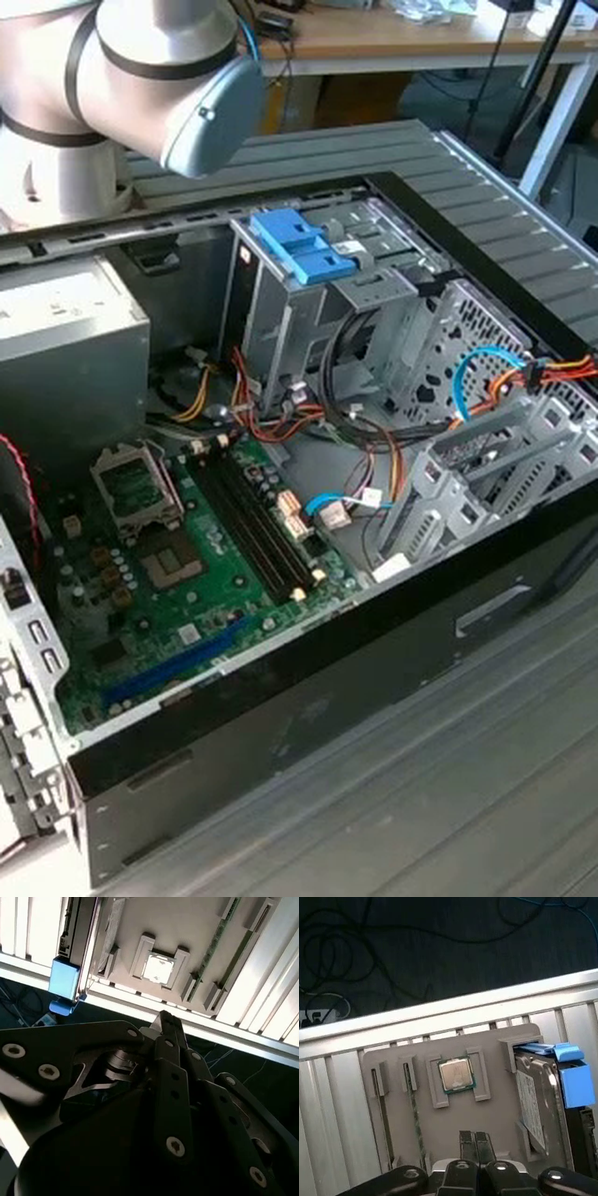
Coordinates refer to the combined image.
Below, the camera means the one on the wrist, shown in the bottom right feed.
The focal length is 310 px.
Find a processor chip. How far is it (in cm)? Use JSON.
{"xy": [455, 1075], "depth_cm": 34.6}
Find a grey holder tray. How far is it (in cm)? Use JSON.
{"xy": [502, 1110], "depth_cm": 35.4}
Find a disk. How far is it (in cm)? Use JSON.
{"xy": [536, 1103], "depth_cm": 26.1}
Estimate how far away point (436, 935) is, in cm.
120.3
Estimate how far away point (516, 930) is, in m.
1.204
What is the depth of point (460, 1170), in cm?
10.4
